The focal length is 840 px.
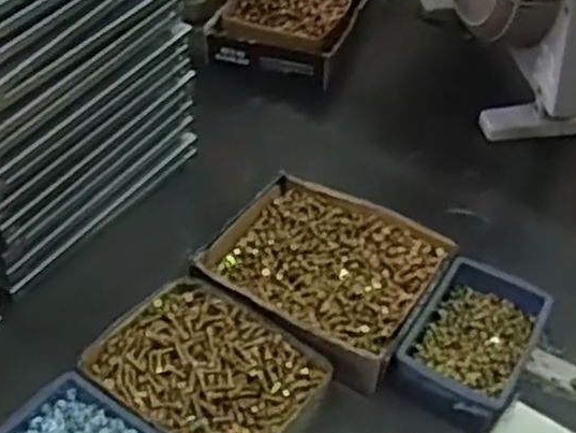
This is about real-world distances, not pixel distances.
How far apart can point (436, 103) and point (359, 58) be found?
0.164 meters

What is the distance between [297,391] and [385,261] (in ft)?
0.634

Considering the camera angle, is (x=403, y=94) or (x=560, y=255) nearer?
(x=560, y=255)

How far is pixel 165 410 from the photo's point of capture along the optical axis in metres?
0.698

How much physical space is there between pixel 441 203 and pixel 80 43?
44.9cm

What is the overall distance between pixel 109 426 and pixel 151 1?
1.333ft

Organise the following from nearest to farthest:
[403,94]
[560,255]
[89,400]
[89,400]
[560,255]
[403,94]

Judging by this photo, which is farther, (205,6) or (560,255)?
(205,6)

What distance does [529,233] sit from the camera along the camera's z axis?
0.950 metres

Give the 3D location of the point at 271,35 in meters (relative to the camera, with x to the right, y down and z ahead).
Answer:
(-0.023, -0.238, 1.114)

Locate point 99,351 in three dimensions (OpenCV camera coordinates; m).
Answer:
(-0.166, 0.118, 0.730)

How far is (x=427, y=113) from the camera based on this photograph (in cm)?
138.3

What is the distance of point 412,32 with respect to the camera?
137.4 centimetres

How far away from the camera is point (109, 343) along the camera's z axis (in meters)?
0.736

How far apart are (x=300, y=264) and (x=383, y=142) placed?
2.048 ft

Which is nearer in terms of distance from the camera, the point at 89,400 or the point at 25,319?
the point at 89,400

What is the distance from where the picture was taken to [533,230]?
94.8 cm

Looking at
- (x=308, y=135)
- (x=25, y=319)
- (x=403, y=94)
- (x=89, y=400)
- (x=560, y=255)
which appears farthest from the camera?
(x=403, y=94)

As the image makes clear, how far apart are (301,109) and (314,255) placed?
0.307 metres

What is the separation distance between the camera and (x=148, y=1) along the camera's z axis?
0.812 m

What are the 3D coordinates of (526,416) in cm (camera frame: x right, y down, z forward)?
(16.7, 14.1, 61.4)

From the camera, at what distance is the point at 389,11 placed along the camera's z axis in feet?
4.562

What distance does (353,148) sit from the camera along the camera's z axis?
108.3cm
